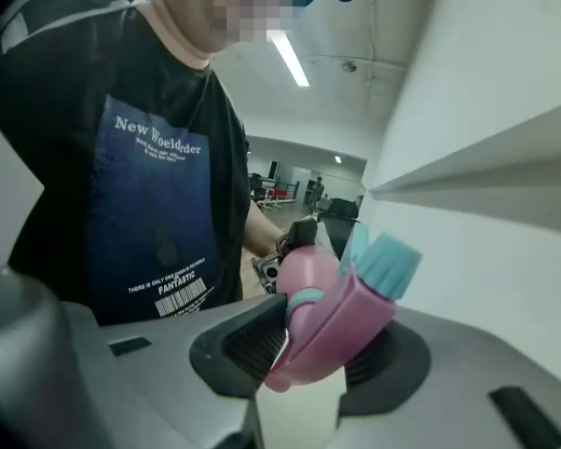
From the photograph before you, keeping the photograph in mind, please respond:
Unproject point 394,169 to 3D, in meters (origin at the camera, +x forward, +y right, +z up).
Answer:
(1.055, 0.894, 0.438)

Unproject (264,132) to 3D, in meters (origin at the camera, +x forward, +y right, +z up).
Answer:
(3.596, -0.428, 2.193)

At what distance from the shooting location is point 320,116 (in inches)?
115.69

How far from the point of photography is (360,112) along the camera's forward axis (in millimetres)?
2572

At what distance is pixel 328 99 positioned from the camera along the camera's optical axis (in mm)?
2787

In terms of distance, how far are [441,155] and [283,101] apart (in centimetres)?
388.6

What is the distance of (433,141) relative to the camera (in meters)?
0.421

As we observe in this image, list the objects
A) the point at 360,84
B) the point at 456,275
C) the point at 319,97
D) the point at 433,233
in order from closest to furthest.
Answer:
the point at 456,275 < the point at 433,233 < the point at 360,84 < the point at 319,97

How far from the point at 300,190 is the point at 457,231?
416.3 centimetres

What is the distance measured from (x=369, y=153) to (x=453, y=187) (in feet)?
8.869

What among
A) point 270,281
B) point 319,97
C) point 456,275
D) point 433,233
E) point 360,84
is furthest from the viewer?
point 319,97

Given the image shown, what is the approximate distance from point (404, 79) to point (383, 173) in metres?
1.222

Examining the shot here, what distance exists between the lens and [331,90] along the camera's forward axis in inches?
101.61

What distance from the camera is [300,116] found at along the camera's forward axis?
3.129 m

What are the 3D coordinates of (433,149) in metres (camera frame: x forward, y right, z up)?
(0.417, 0.570, 0.289)

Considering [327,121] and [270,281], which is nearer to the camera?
[270,281]

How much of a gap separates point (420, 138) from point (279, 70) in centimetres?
337.2

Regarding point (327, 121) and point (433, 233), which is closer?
point (433, 233)

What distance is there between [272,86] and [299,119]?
1.124 meters

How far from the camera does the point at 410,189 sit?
971 mm

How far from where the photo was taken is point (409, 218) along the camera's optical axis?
88.6 cm

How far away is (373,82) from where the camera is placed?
1756mm
